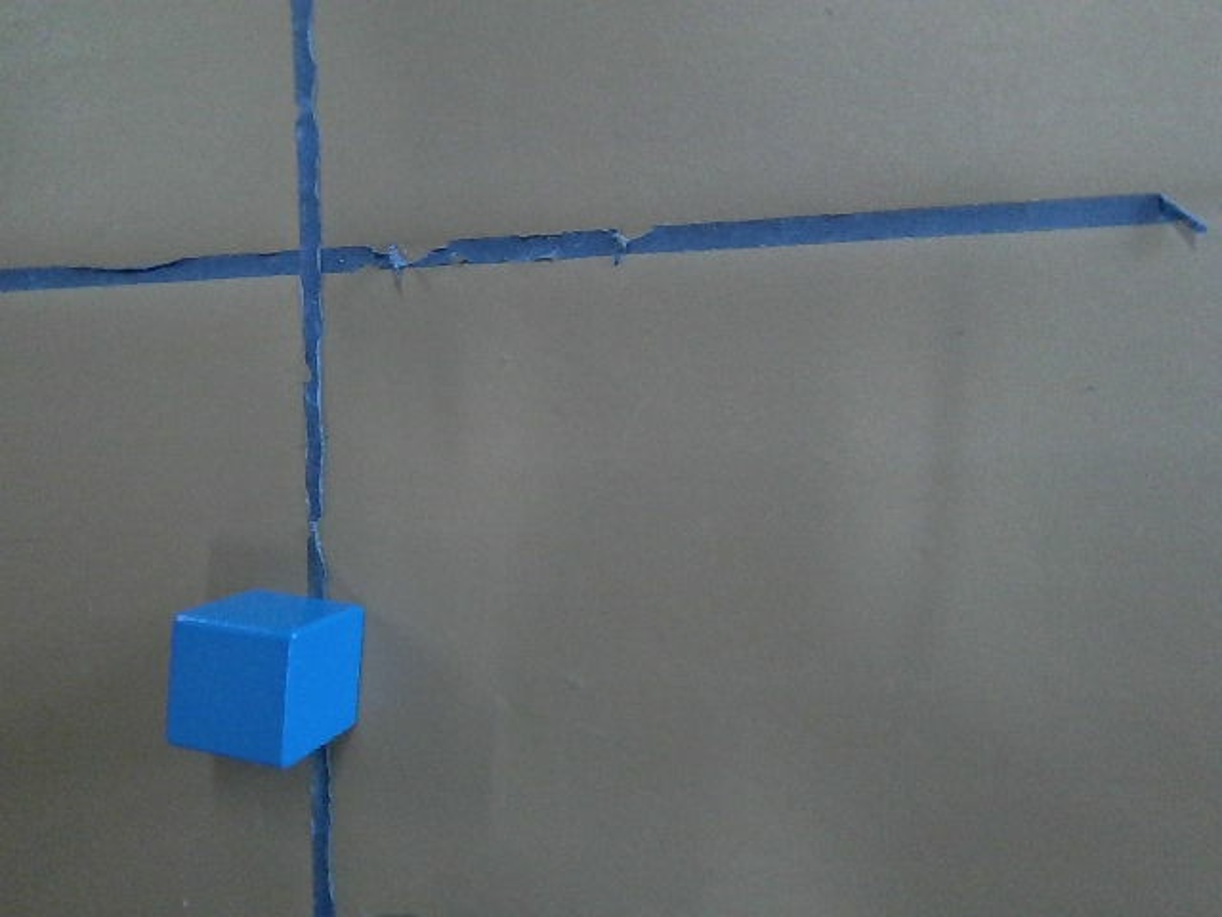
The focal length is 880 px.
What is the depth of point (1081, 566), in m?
0.296
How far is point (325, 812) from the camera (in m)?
0.360
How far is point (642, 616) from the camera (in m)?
0.329
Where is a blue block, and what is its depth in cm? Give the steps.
Location: (264, 663)
Edge pixels: (170, 671), (358, 685)
Apparent span = sqrt((358 - 170)**2 + (685 - 671)**2) = 189 px
Physical span ~ 6.8 cm
Depth = focal length * physical span / apparent span = 880 * 6.8 / 189 = 31.7 cm
